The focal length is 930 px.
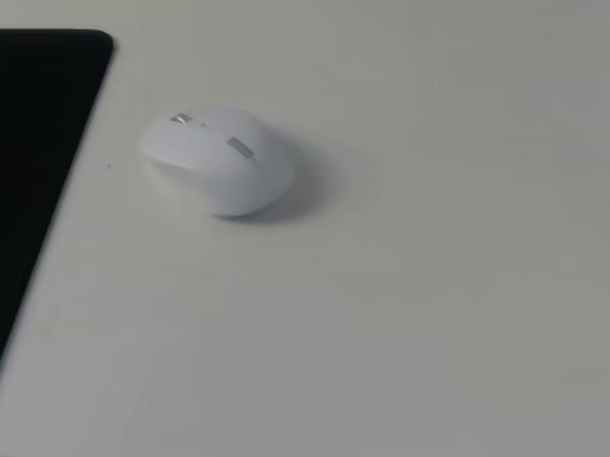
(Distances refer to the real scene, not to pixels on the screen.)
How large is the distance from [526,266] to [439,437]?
11.3 centimetres

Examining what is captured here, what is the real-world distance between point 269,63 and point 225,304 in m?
0.193

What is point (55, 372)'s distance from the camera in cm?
45.0

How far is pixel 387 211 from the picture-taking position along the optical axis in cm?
51.1

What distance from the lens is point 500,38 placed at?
2.005 feet

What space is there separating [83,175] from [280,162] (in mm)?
113

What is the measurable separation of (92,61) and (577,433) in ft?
1.246

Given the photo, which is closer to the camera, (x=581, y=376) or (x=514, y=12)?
(x=581, y=376)

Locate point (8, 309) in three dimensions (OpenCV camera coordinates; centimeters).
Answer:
(-14.8, 4.1, 47.8)

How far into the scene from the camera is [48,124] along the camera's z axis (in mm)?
572

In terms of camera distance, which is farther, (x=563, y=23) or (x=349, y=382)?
(x=563, y=23)

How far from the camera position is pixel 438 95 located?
0.575 metres

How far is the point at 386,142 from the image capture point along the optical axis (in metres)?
0.548

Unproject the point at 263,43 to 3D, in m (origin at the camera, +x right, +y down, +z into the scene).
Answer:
(-0.027, -0.121, 0.614)

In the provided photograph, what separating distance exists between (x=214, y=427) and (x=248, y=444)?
0.018 meters

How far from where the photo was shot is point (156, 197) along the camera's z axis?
1.719 feet

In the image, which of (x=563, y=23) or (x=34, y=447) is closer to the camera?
(x=34, y=447)

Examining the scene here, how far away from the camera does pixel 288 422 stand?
42.7 cm

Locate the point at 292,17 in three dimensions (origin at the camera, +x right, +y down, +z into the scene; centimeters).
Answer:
(-0.8, -14.2, 63.2)

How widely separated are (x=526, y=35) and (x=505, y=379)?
0.270m

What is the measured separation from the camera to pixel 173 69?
23.60 inches
